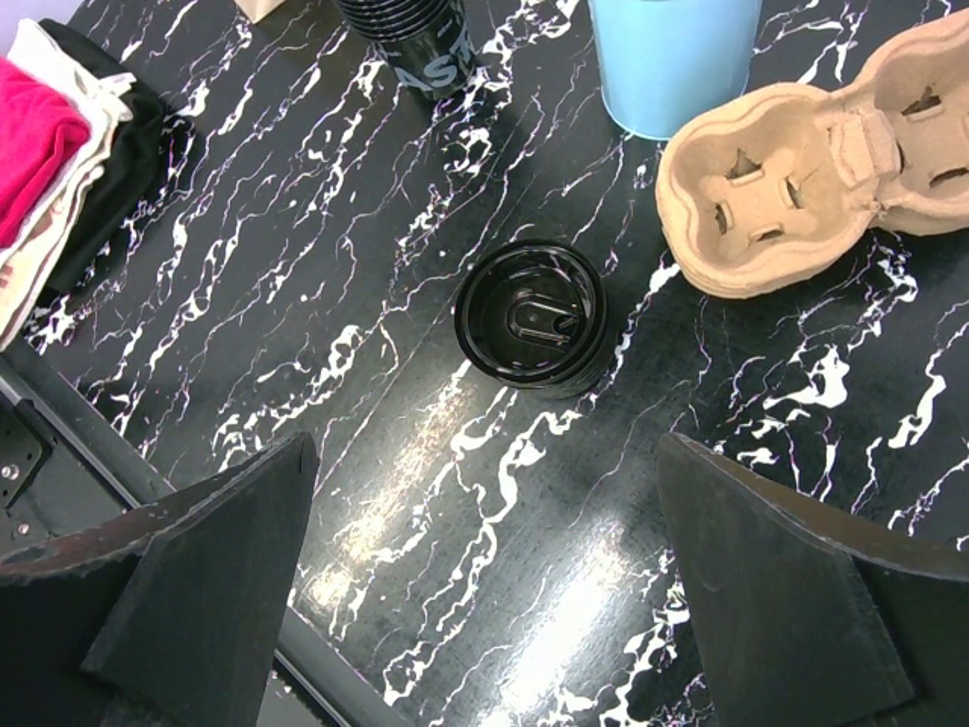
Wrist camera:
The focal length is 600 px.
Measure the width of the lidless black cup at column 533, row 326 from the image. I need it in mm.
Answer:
91
